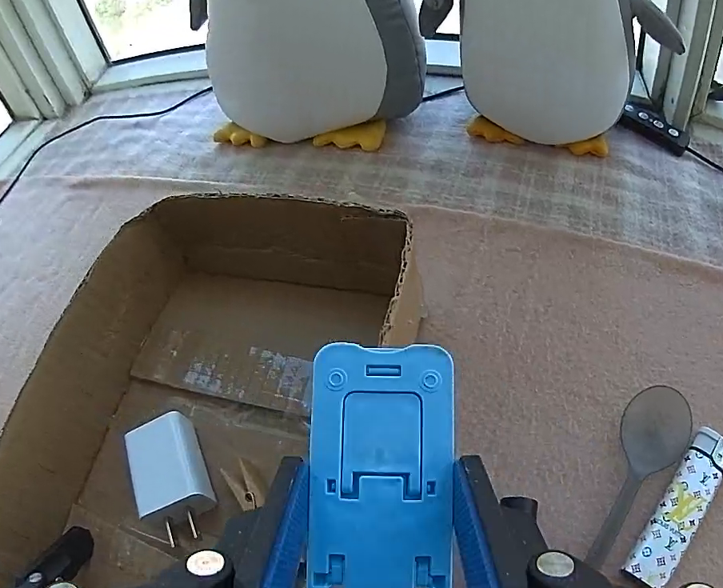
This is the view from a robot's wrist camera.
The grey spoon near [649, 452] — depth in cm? Close to 18.7cm.
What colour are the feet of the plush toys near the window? The plush toys' feet are yellow-orange.
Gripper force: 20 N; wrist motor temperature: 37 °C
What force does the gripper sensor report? 20 N
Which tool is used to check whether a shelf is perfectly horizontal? A spirit level
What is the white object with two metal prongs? A plug-in charger
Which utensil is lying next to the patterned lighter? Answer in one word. Spoon
